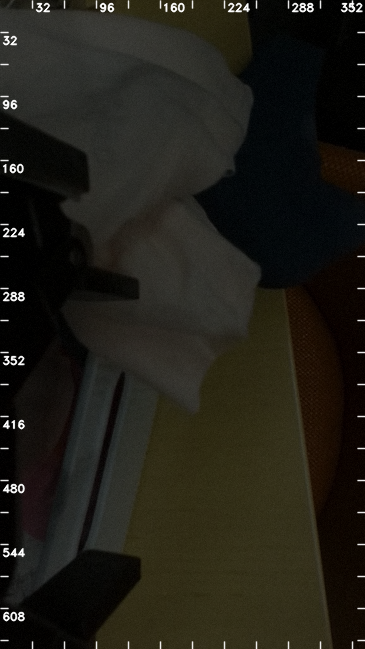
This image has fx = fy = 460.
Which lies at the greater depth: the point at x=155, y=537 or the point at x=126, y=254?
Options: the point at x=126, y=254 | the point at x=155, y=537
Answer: the point at x=155, y=537
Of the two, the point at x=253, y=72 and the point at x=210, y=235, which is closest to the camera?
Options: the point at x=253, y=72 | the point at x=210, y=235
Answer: the point at x=210, y=235
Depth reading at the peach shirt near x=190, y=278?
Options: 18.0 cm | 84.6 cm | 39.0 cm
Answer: 18.0 cm
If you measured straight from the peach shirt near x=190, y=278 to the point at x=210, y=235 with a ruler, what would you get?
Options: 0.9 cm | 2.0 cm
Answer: 2.0 cm
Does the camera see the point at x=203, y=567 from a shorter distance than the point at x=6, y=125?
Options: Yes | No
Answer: No
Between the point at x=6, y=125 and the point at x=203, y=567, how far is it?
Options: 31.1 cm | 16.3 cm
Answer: 31.1 cm
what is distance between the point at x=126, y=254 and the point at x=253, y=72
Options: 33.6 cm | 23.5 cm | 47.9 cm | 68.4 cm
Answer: 23.5 cm
